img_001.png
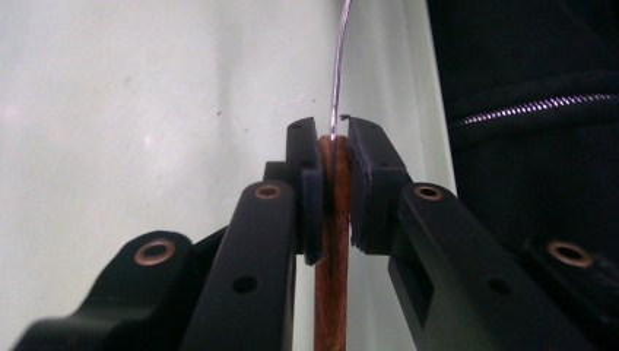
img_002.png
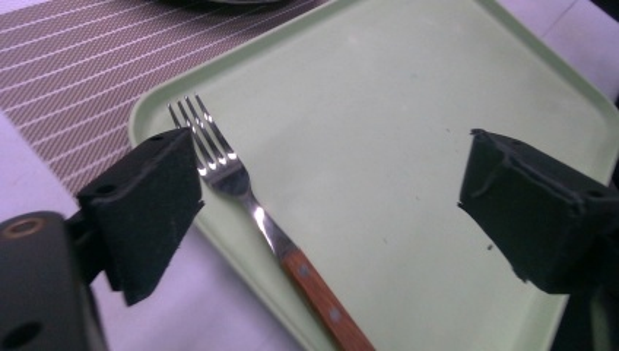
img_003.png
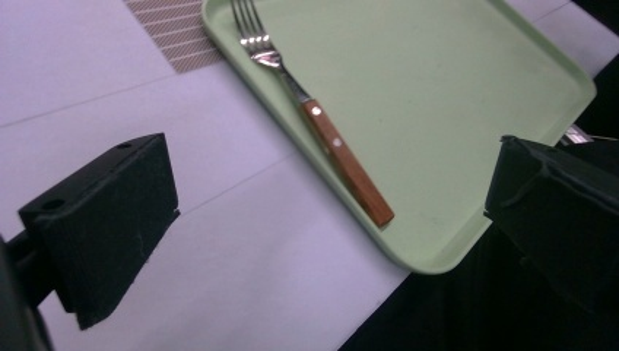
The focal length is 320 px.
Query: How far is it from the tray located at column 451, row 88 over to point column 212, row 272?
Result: about 26.7 centimeters
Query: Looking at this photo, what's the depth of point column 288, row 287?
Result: about 17.4 centimeters
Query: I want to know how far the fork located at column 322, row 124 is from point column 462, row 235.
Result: about 12.5 centimeters
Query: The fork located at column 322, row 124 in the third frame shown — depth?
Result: about 22.0 centimeters
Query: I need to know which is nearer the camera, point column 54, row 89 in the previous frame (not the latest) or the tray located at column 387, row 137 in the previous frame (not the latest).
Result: point column 54, row 89 in the previous frame (not the latest)
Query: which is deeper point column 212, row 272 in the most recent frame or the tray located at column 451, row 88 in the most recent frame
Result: the tray located at column 451, row 88 in the most recent frame
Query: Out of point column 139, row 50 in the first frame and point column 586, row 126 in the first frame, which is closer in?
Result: point column 586, row 126 in the first frame
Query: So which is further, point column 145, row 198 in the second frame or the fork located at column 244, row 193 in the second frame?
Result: the fork located at column 244, row 193 in the second frame
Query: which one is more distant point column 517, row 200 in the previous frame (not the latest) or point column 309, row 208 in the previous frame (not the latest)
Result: point column 309, row 208 in the previous frame (not the latest)
